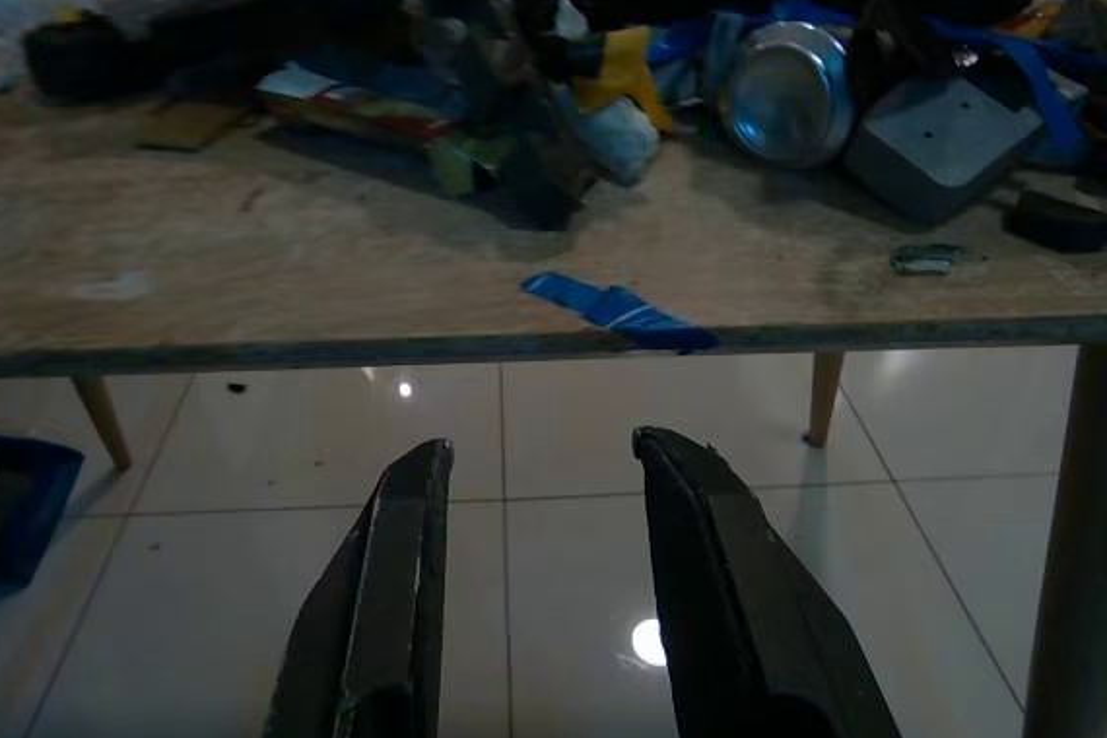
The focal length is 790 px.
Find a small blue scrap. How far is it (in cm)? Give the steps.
Position in the image: (612, 307)
Edges: (542, 274), (698, 349)
Size in pixels = sqrt((698 - 542)^2 + (349 - 274)^2) = 173 px
True size ≈ 6.4 cm
Depth = focal length * true size / size in pixels = 790 * 6.4 / 173 = 29.2 cm
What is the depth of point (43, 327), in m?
0.295
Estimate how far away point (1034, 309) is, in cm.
25.8
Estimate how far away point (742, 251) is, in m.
0.299
